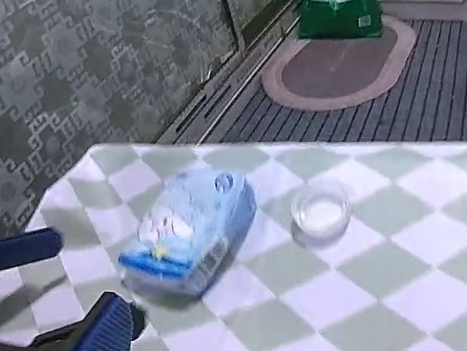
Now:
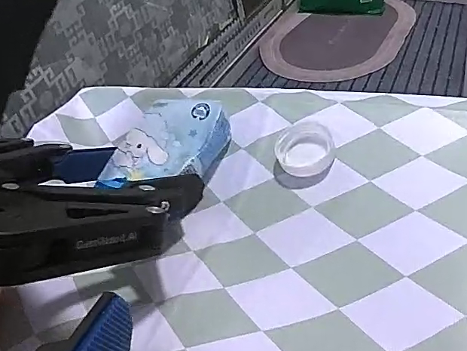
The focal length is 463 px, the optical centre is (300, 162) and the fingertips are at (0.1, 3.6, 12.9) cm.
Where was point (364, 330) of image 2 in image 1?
out of view
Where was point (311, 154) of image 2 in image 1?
[327, 212]
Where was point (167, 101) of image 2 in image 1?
[187, 169]
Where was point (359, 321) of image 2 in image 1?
out of view
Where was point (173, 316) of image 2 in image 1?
out of view
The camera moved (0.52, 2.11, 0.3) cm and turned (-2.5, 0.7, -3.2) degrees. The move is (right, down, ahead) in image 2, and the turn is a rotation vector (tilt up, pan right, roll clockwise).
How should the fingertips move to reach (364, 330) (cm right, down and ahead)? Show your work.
Match in image 1: out of view, so can't triangulate
Depth ≈ 16.4 cm
Right of the camera ≈ 2.4 cm
Down from the camera ≈ 6.3 cm
From the fingertips = (right, down, depth) - fingertips = (2.4, 6.3, 16.4) - (0.1, 3.6, 12.9) = (2.3, 2.7, 3.5) cm
Between the fingers? no
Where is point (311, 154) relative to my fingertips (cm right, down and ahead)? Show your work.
Match in image 1: (327, 212)
Lens distortion: small
With the camera's turn undone = (327, 212) rotated by (2.5, -0.7, 3.2) degrees = (319, 193)
Disparity in y = 193 - 154 = 39 px
Pixels from centre = 193 - 162 = 31 px
Depth = (focal length * move down - pixels from centre * move ahead) / disparity = (463 * 2.11 - 31 * 0.3) / 39 = (976.93 - 9.3) / 39 = 967.63 / 39 = 24.8 cm
Right of the camera = (x - centre x) * depth / focal length = (311 - 300) * 24.8 / 463 = 0.6 cm
Down from the camera = (y - centre y) * depth / focal length = (154 - 162) * 24.8 / 463 = -0.4 cm
From the fingertips = (right, down, depth) - fingertips = (0.6, -0.4, 24.8) - (0.1, 3.6, 12.9) = (0.5, -4.0, 11.9) cm
Between the fingers? no
